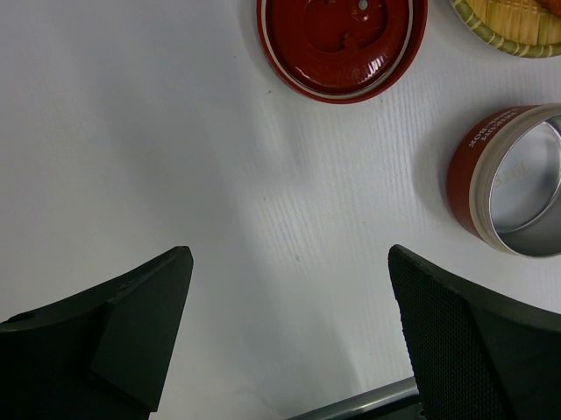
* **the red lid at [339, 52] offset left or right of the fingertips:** Right by 3.6 centimetres.
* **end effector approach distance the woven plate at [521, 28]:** 18.0 centimetres.
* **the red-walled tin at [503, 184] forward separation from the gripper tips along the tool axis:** 12.7 centimetres.
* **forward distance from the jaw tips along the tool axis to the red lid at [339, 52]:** 16.1 centimetres.
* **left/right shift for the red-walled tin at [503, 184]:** Right by 18.7 centimetres.
